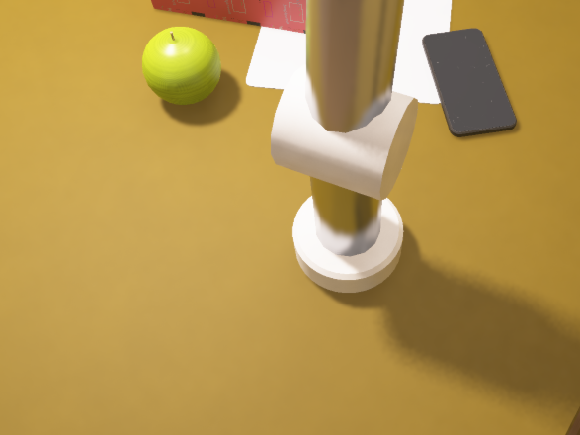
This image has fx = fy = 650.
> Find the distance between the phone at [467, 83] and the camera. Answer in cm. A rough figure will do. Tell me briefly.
Roughly 69 cm.
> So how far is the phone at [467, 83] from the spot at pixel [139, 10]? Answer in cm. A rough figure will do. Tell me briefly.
The distance is about 40 cm.
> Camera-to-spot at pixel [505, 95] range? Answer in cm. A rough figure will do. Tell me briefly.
Looks like 68 cm.
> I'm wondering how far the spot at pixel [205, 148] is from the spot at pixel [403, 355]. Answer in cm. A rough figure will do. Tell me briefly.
I'd say 30 cm.
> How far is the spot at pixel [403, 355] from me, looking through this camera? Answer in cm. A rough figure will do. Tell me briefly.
About 55 cm from the camera.
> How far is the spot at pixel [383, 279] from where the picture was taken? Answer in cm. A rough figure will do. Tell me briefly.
About 58 cm.
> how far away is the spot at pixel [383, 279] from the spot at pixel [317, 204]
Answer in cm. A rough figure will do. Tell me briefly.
About 11 cm, straight-line.
